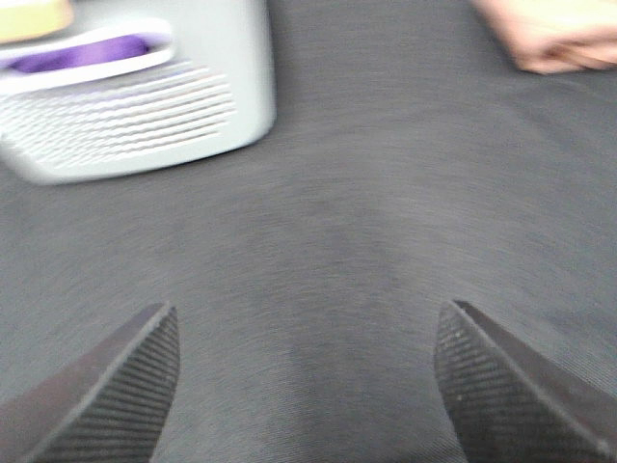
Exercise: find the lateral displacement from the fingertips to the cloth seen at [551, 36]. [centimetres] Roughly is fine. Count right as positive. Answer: +23
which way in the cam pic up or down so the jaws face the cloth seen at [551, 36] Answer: up
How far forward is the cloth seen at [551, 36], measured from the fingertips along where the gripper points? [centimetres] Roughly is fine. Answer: 37
